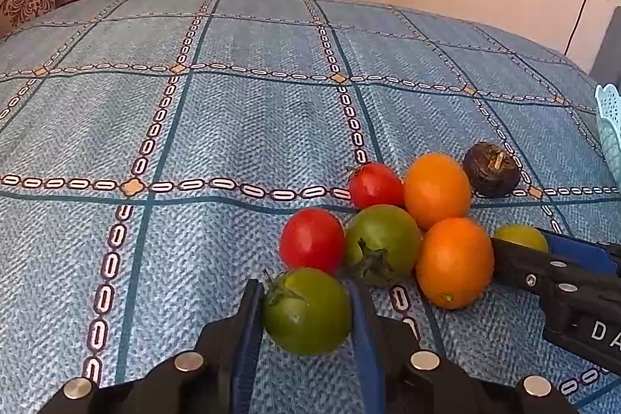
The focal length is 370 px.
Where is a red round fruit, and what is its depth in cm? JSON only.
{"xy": [312, 237], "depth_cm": 14.7}
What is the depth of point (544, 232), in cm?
17.6
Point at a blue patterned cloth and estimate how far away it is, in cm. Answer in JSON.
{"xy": [94, 202], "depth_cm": 16.6}
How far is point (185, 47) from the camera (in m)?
0.29
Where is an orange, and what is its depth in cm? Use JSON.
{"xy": [454, 267], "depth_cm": 14.2}
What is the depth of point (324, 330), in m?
0.11
